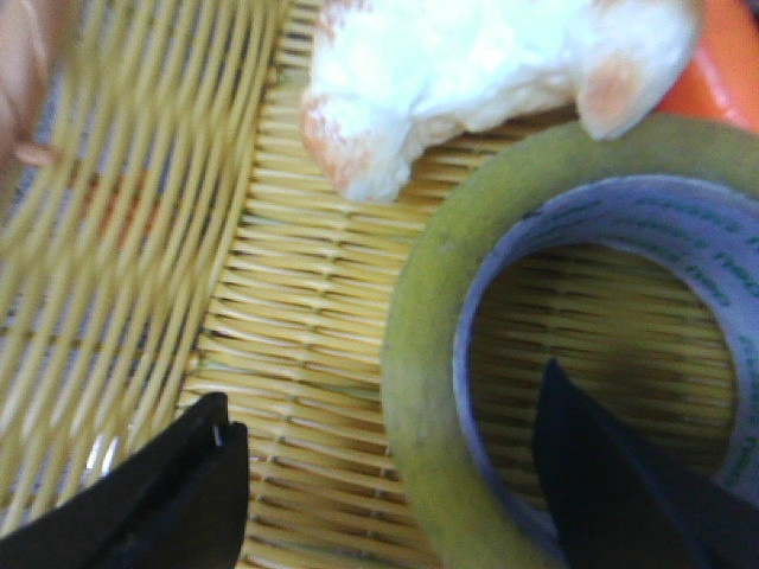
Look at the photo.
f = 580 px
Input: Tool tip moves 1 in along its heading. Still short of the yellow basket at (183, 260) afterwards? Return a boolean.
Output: true
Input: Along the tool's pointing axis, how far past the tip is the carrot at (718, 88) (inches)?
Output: approximately 2.0 in
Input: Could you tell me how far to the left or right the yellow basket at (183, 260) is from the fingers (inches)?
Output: left by 2.3 in
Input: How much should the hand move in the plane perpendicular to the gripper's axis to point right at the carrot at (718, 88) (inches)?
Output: right by 3.1 in and up by 2.4 in
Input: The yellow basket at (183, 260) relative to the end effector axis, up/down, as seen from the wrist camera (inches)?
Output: up by 0.5 in
